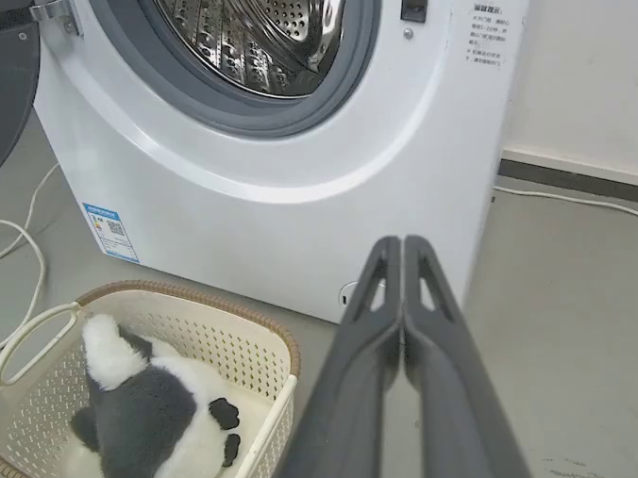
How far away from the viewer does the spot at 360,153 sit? around 0.499m
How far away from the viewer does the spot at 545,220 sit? around 0.897m
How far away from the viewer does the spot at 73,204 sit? around 1.022m
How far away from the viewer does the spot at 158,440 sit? around 0.502m
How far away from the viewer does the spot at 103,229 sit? around 0.795m
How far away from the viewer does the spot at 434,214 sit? around 0.488m
